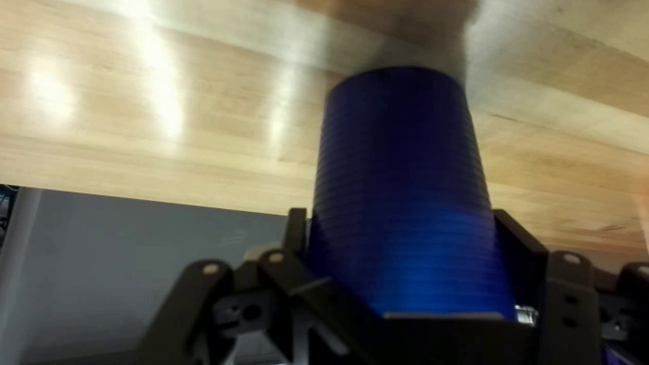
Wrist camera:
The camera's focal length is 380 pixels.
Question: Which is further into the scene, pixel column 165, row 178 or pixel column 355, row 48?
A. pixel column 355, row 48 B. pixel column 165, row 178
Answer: B.

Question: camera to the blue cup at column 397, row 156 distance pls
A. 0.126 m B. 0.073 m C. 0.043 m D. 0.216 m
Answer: A.

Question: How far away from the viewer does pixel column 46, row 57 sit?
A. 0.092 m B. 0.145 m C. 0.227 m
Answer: B.

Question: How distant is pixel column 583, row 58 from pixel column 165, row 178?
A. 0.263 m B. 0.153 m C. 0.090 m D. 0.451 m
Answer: A.

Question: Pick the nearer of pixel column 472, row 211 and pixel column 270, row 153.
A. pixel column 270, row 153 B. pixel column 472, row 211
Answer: B.

